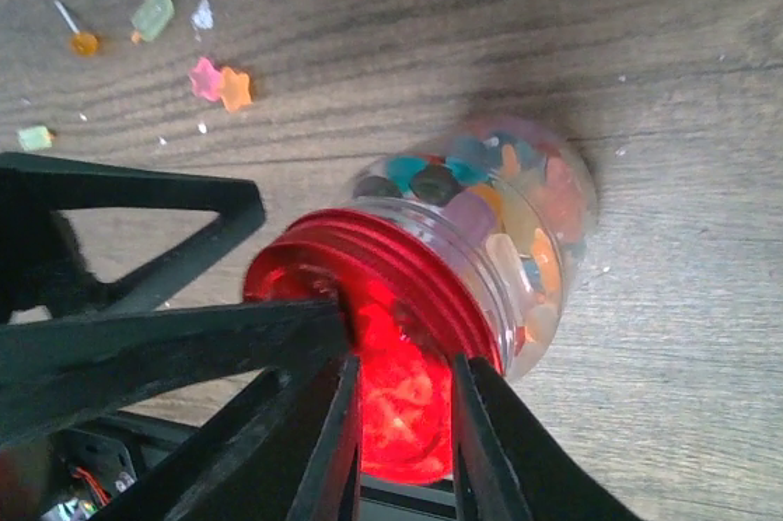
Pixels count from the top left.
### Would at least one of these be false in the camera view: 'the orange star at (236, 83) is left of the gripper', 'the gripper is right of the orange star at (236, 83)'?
no

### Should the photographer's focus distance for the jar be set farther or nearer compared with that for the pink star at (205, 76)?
nearer

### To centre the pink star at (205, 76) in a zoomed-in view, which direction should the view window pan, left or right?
left

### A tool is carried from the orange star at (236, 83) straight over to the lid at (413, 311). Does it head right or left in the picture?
right

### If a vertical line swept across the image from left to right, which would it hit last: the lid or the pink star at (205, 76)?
the lid

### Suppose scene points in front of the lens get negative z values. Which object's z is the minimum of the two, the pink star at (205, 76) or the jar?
the pink star

